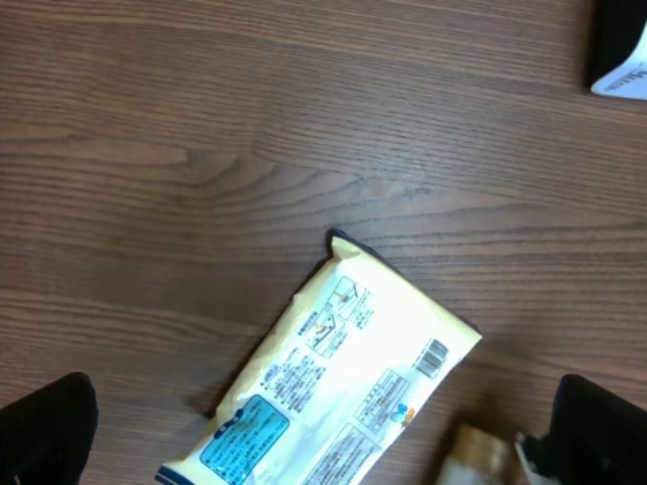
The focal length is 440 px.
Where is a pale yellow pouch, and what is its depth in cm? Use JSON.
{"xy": [364, 344], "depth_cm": 31.8}
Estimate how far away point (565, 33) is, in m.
0.34
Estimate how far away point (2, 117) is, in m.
0.32
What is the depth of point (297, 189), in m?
0.33
